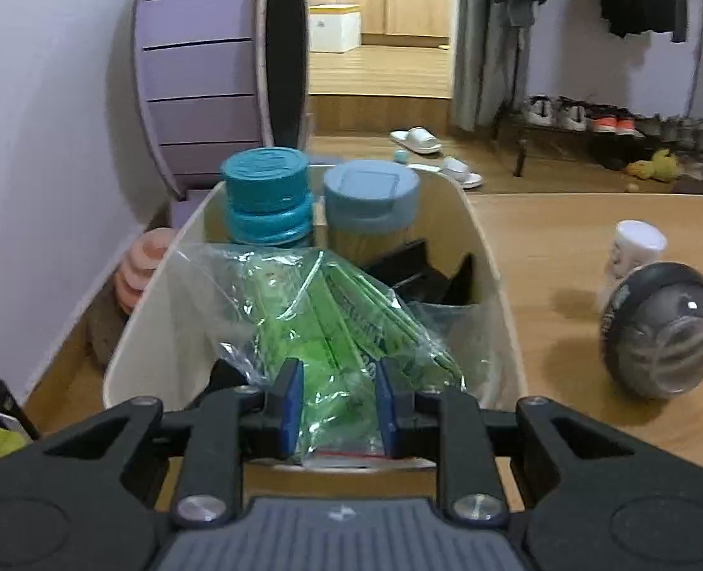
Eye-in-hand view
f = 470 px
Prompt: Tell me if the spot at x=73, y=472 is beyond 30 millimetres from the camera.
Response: yes

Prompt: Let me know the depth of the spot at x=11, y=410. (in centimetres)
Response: It's about 54.5 centimetres away.

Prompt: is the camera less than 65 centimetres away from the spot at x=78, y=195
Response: no

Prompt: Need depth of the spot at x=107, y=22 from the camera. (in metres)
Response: Maybe 0.851 metres.

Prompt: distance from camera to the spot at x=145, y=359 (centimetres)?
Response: 16.5 centimetres.

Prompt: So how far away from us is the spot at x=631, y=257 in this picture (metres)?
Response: It's roughly 0.236 metres from the lens.

